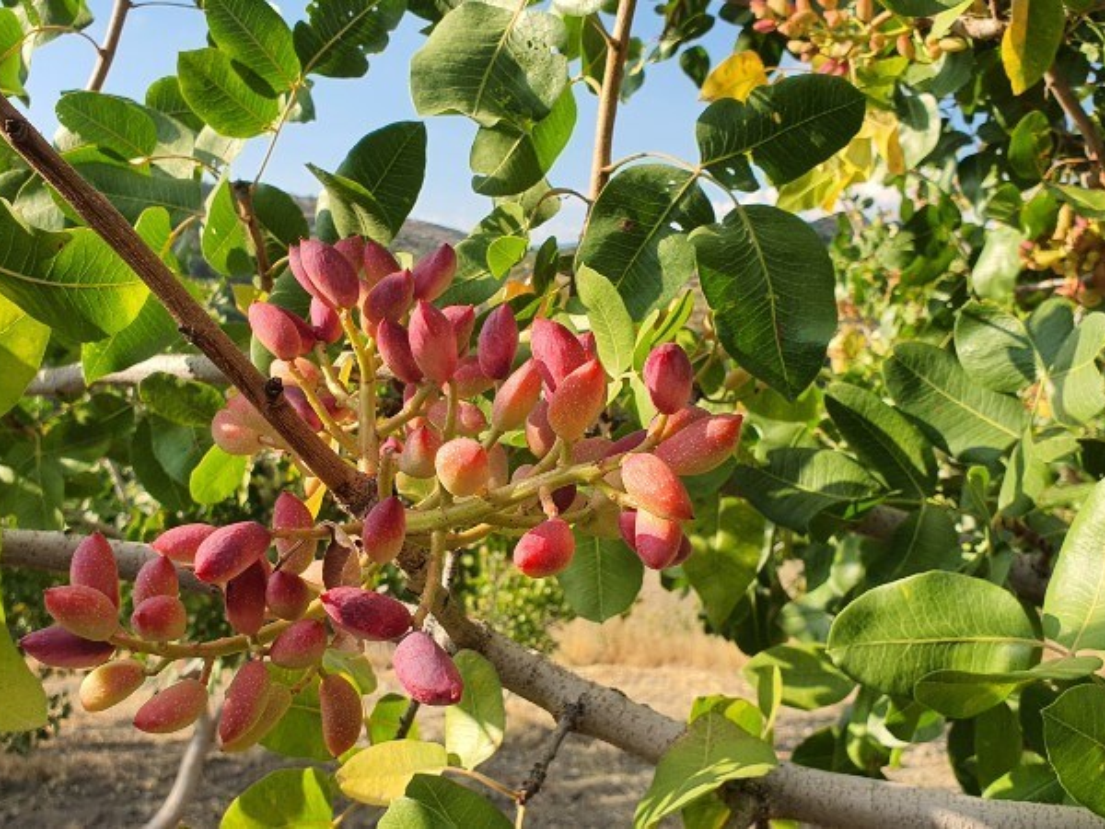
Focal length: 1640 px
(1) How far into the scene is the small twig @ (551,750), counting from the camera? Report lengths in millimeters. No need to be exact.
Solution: 459 millimeters.
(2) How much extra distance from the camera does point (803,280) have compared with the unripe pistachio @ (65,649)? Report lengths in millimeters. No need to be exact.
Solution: 99 millimeters.
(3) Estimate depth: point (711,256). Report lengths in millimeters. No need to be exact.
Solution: 479 millimeters.
